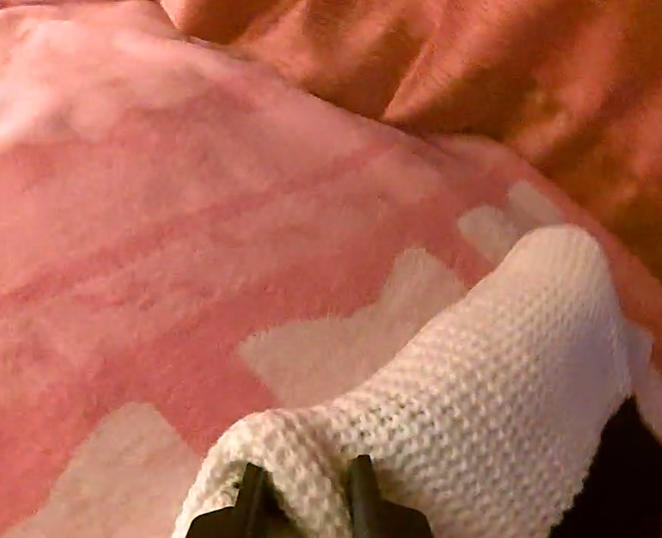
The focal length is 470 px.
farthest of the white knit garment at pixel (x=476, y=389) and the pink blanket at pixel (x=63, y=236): The pink blanket.
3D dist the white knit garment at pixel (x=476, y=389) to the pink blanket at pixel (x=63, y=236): 0.15 meters.
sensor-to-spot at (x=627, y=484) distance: 0.14 meters.
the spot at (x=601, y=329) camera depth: 0.16 meters.
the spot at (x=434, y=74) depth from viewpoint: 0.25 meters.
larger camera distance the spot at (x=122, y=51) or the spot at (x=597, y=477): The spot at (x=122, y=51).
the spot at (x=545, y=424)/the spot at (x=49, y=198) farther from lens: The spot at (x=49, y=198).
